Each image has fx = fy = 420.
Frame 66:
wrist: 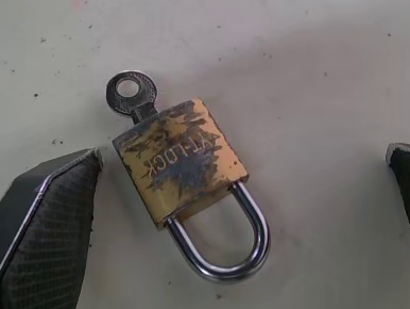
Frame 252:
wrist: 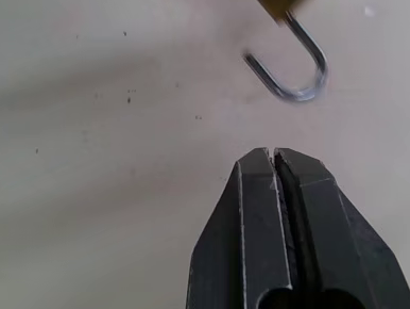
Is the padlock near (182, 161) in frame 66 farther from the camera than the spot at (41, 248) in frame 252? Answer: No.
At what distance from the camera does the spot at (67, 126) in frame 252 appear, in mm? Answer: 141 mm.
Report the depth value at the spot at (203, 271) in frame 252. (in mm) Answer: 64 mm.
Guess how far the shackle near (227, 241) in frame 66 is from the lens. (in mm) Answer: 96 mm.
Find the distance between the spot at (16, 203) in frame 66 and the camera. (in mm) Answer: 69 mm.
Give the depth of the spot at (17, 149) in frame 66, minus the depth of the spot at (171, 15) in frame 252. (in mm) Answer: -62 mm.
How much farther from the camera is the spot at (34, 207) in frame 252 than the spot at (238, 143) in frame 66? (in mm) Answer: 22 mm.
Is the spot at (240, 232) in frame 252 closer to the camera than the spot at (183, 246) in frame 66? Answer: Yes.
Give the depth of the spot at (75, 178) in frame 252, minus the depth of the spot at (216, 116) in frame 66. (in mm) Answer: 26 mm.
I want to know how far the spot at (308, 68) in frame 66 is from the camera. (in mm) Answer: 115 mm.
